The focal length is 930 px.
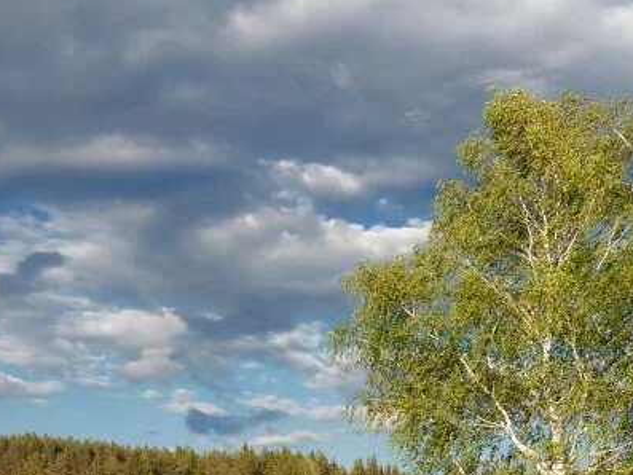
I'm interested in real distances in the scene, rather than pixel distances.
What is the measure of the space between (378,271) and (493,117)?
769cm

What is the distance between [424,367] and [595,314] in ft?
22.2

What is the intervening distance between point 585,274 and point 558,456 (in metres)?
6.75

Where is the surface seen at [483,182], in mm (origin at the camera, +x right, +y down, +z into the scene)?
(6713, -2166, 36936)

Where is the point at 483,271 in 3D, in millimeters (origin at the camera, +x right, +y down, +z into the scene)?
(6699, 1385, 36750)

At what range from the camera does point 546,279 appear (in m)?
33.0

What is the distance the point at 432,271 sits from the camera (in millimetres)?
36212

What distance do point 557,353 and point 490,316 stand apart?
9.52ft

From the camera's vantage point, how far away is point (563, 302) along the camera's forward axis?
1299 inches

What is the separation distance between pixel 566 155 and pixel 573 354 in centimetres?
755

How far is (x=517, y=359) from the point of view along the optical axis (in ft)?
113

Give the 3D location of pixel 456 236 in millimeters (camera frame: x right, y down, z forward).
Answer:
(5468, -8, 35834)

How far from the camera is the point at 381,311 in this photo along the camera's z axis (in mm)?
36456

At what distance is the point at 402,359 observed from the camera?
119 ft

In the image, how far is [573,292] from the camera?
3295cm

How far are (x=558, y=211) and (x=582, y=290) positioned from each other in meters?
4.05

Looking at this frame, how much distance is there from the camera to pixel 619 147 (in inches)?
1449

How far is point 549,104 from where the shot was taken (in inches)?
1442
